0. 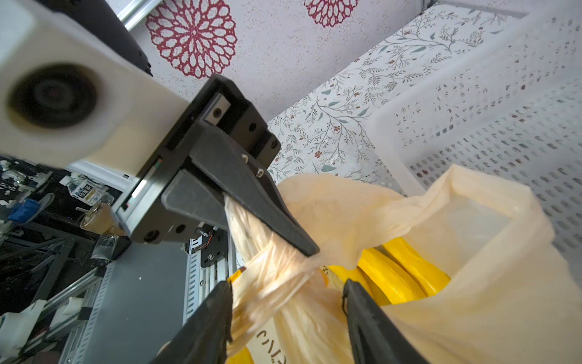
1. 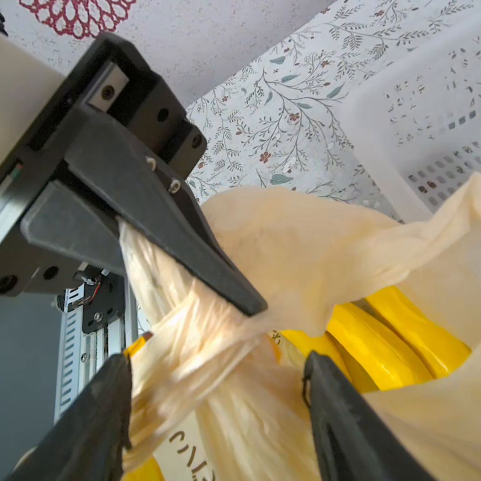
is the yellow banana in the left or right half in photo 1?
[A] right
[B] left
[A]
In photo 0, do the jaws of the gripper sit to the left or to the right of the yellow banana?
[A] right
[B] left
[B]
